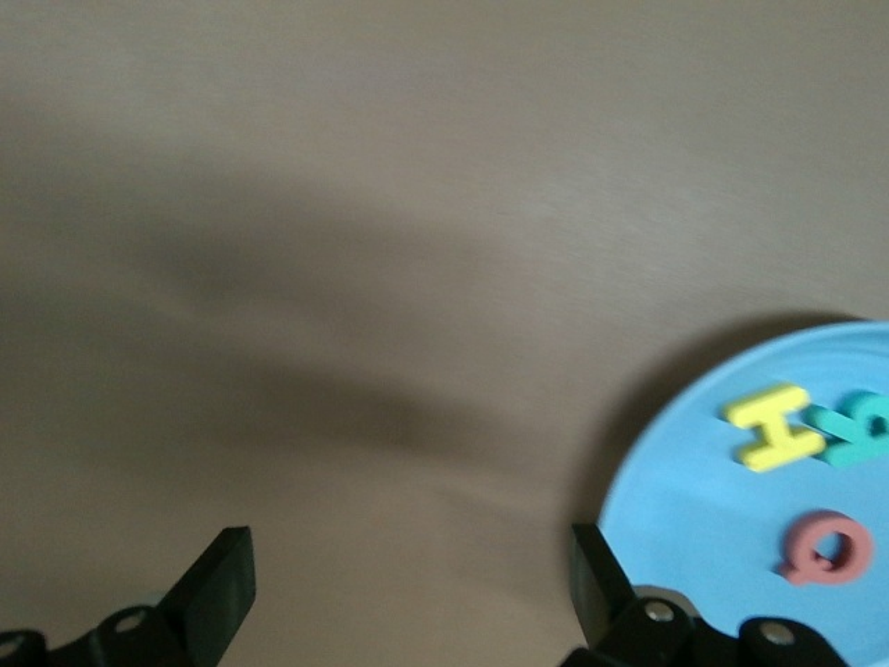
end effector approach distance the blue plate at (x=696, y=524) ... 0.064 meters
sideways alignment to the blue plate ... right: 0.120 meters
